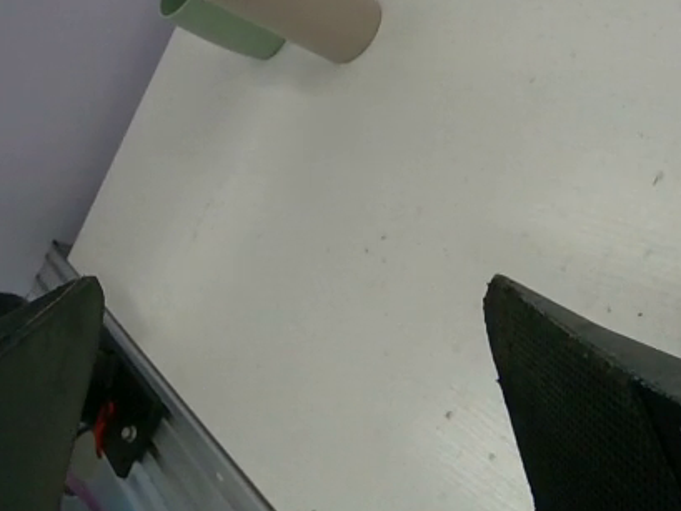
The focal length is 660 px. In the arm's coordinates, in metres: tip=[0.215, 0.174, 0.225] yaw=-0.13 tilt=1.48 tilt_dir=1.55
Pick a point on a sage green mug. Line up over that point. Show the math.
Sage green mug: pixel (185, 9)
Where the gripper would land: (668, 412)
Gap right in the picture ≈ -0.251 m
Gap up in the picture ≈ 0.355 m
Picture right, in the arm's axes = (cos(yaw), sin(yaw)) = (cos(-0.13), sin(-0.13)) = (0.992, -0.130)
Picture up, in the arm's axes = (-sin(yaw), cos(yaw)) = (0.130, 0.992)
Move = gap right · picture right + gap up · picture up = -0.251 · (0.992, -0.130) + 0.355 · (0.130, 0.992) = (-0.203, 0.385) m
Target = tip + move = (0.215, 0.174) + (-0.203, 0.385) = (0.012, 0.559) m
Distance to move = √((-0.203)² + 0.385²) = 0.435 m
Lined up before the move (within 0.02 m)? 0.435 ≥ 0.02, so no
